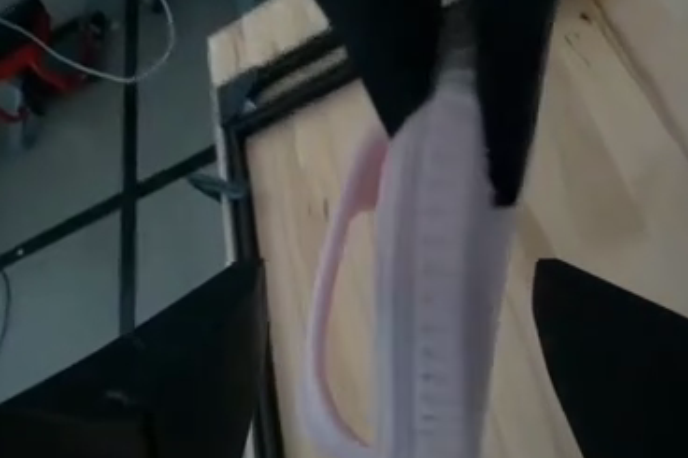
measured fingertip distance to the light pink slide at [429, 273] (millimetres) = 5
